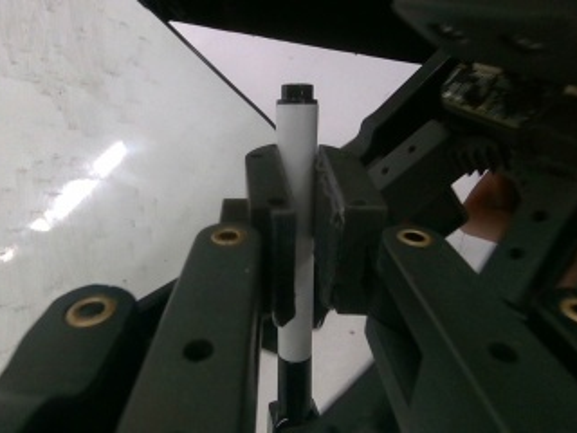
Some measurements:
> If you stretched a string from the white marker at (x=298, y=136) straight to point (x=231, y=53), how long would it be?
Approx. 38.0 cm
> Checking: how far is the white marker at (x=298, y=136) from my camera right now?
Approx. 10.1 cm
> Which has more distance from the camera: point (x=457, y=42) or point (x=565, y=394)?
Point (x=457, y=42)
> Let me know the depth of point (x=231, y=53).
Approx. 43.8 cm
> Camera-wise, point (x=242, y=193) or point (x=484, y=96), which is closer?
Point (x=484, y=96)
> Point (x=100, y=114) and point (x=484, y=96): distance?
Approx. 18.3 cm
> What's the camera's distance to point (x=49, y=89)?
Approx. 19.4 cm
